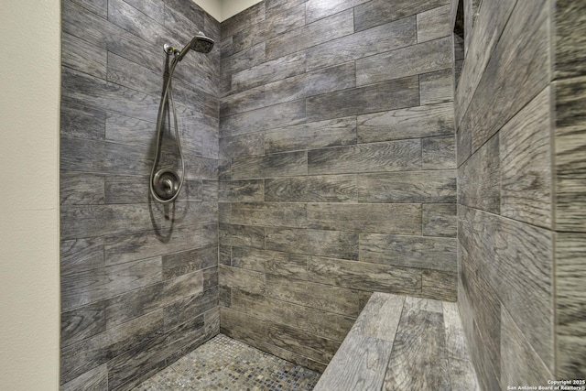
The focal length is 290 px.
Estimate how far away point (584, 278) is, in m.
0.471
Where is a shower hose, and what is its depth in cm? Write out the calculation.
Location: (166, 176)
Edge pixels: (164, 201), (175, 57)
Size in pixels = sqrt((175 - 164)^2 + (201 - 57)^2) = 144 px
Actual size ≈ 78.2 cm
Distance from the camera = focal length * actual size / size in pixels = 290 * 78.2 / 144 = 157.5 cm
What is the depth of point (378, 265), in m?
1.362
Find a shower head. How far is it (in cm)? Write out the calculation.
Location: (197, 45)
Edge pixels: (177, 56), (212, 39)
Size in pixels = sqrt((212 - 177)^2 + (56 - 39)^2) = 39 px
Actual size ≈ 19.9 cm
Distance from the camera = focal length * actual size / size in pixels = 290 * 19.9 / 39 = 148.0 cm
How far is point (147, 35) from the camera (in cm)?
148.3
